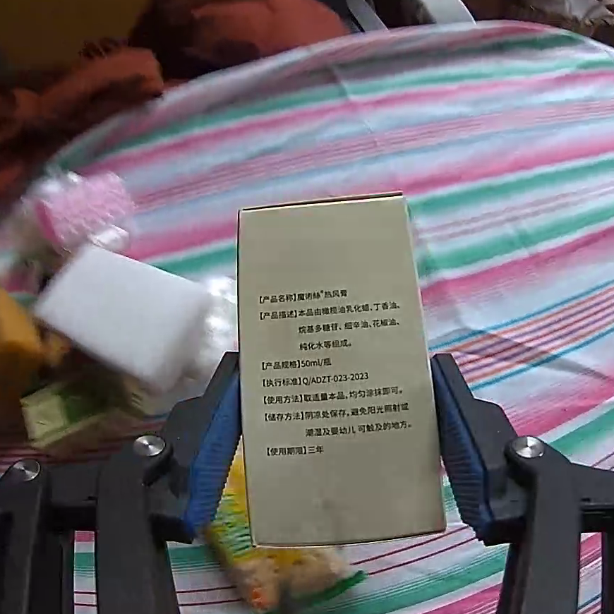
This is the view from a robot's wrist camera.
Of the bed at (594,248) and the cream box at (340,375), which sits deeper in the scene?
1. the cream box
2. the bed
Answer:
2
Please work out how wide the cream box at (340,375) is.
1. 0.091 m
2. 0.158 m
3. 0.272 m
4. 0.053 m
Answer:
4
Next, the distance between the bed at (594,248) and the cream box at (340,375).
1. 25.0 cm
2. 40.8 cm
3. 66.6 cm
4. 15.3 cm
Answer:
1
